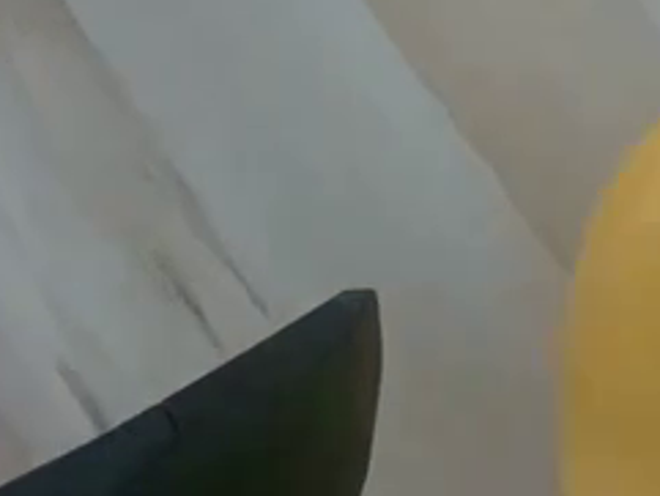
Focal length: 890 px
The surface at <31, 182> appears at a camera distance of 171 millimetres.
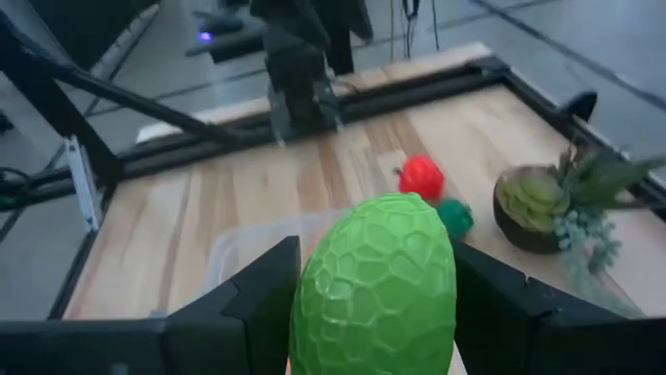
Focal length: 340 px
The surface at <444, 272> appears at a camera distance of 78 millimetres.
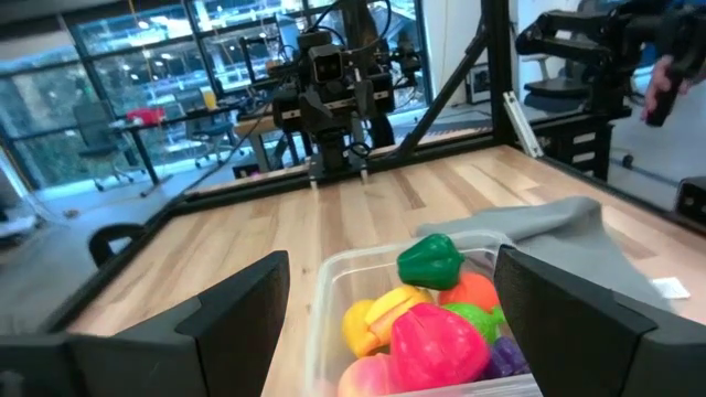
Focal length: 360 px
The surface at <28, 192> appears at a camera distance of 4257 millimetres.
